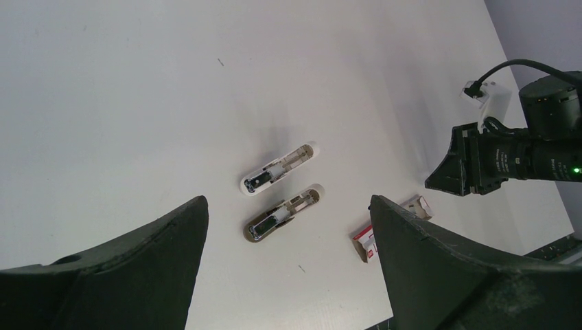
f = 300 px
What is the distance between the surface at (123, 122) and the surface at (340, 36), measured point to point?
37cm.

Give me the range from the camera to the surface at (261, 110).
42cm.

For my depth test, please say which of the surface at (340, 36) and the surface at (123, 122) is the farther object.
The surface at (340, 36).

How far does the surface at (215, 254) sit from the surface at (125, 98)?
22cm.

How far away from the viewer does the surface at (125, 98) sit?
36cm.

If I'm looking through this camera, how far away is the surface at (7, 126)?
30cm.

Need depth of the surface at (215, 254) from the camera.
35cm.

